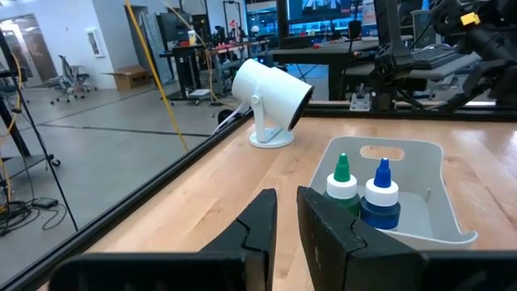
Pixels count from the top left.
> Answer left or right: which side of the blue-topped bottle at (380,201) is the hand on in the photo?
left
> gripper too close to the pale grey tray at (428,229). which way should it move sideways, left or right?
left
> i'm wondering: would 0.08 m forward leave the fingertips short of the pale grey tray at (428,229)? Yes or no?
yes
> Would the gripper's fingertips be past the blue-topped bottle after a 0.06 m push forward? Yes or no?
no
